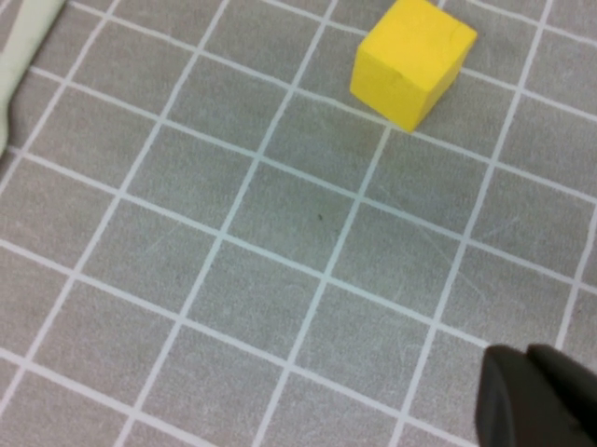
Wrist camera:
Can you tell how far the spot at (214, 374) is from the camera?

0.227 m

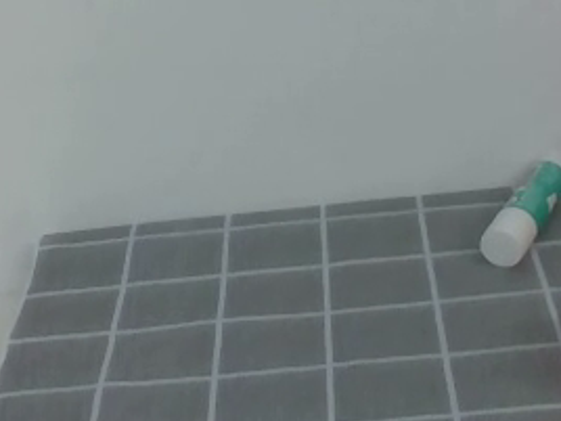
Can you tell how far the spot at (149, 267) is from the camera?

0.634 m

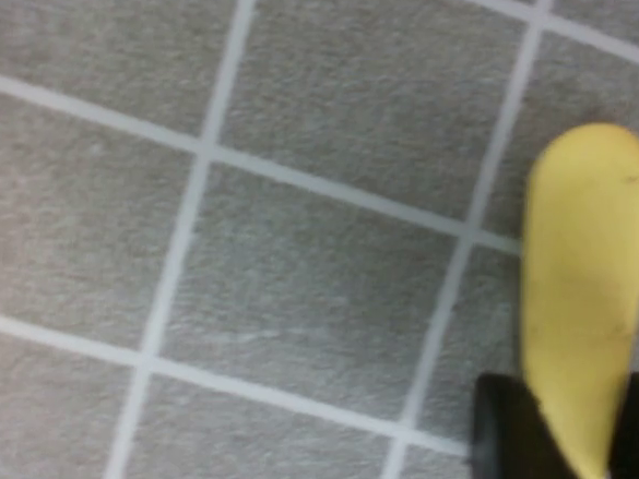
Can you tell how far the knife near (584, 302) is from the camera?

0.116 m

